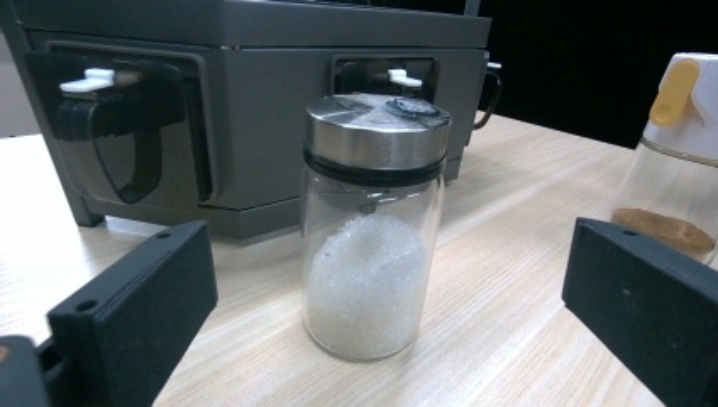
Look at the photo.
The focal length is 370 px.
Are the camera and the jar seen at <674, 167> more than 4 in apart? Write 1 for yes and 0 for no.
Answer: 1
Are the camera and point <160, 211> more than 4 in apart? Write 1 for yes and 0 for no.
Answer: 1
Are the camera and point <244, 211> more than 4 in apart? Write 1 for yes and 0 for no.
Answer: 1
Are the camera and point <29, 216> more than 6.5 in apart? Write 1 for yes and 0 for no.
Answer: 1
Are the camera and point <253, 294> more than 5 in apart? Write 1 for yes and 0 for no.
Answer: 1
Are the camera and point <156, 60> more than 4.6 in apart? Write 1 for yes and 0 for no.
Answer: 1
